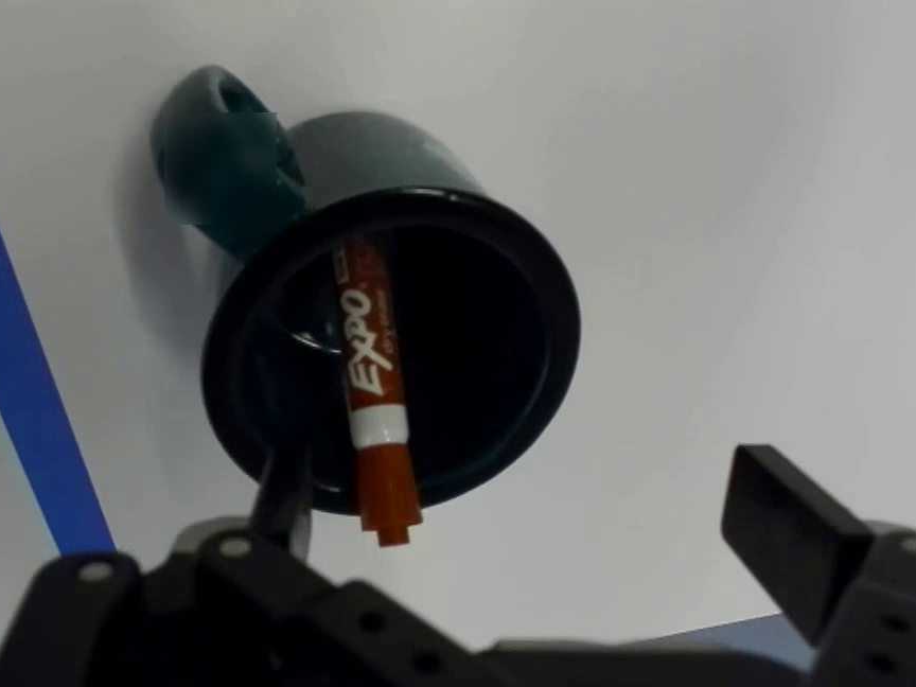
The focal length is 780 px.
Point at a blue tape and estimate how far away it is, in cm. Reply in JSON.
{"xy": [36, 411], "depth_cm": 30.8}
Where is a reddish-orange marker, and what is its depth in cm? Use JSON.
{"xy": [380, 433], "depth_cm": 22.0}
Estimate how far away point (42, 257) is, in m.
0.275
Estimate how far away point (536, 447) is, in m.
0.356
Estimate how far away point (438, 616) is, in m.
0.410
